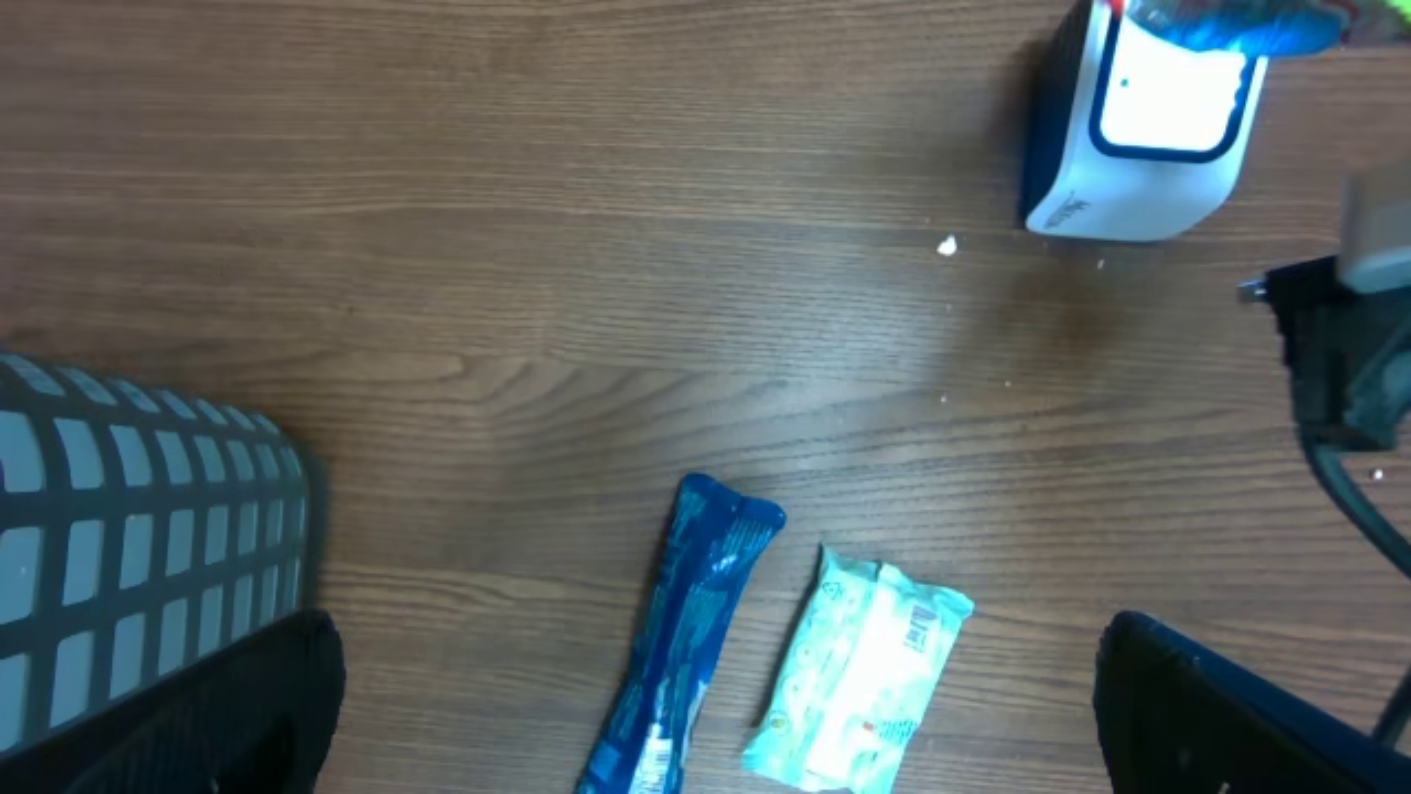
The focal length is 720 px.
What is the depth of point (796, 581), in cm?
40.6
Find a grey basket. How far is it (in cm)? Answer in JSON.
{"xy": [159, 486], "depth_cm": 25.3}
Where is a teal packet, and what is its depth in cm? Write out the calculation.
Pixel: (878, 627)
Endpoints: (787, 655), (925, 708)
Size in the image = sqrt((925 - 787)^2 + (708 - 655)^2) = 148 px
Actual size ≈ 7.5 cm
Depth = focal length * actual size / size in the image = 720 * 7.5 / 148 = 36.5 cm
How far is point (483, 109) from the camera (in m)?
0.427
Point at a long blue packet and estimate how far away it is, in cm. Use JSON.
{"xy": [728, 526], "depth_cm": 37.7}
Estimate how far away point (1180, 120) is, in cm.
34.8
